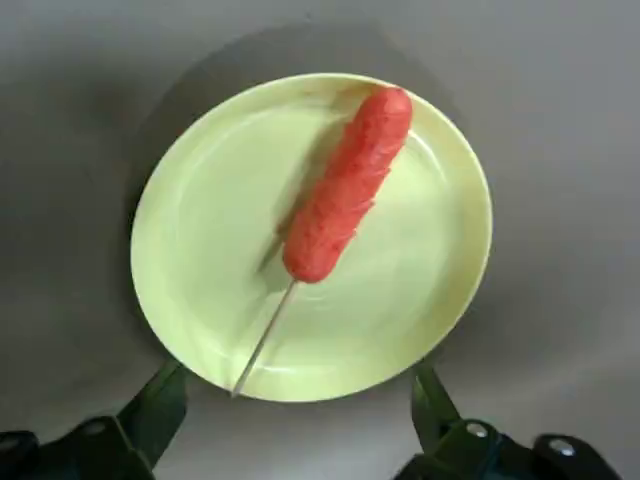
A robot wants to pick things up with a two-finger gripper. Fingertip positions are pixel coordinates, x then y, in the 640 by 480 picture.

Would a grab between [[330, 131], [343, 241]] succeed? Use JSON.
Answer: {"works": false, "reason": "too_narrow"}

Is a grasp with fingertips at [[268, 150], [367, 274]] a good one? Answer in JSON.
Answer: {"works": true}

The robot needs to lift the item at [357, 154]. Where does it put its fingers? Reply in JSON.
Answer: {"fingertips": [[233, 235], [387, 238]]}

